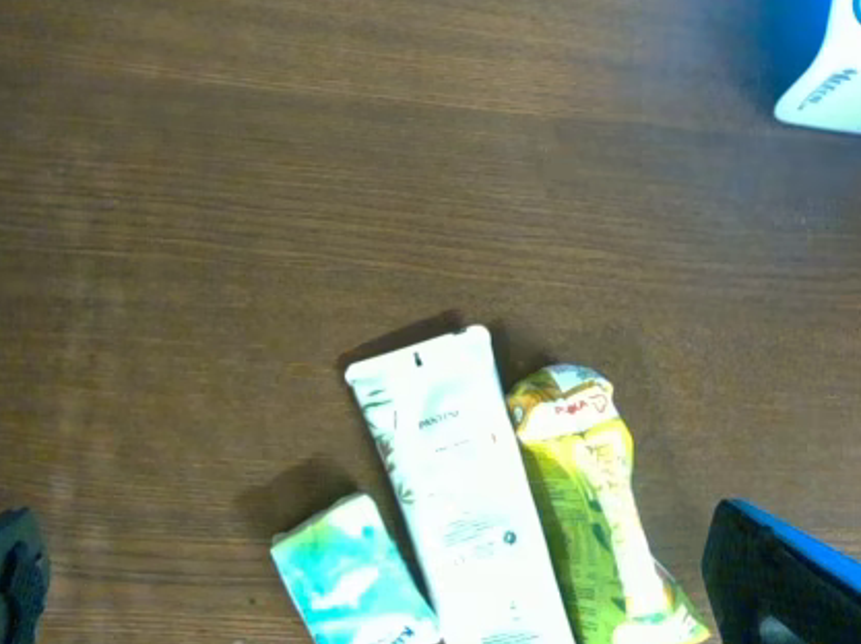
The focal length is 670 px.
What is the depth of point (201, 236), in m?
0.365
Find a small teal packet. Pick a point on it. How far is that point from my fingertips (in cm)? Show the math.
Where the fingertips would meet: at (374, 542), depth: about 9.5 cm
Small teal packet: at (358, 599), depth: about 30.4 cm
Ahead = object depth - fingertip depth = 30.4 - 9.5 = 20.9 cm
Right of the fingertips: about -0.9 cm
Down from the fingertips: about 10.0 cm
Straight-line distance = sqrt(ahead^2 + right^2 + down^2) = sqrt(20.9^2 + (-0.9)^2 + 10.0^2) = 23.2 cm
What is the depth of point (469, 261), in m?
0.377
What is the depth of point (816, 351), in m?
0.384
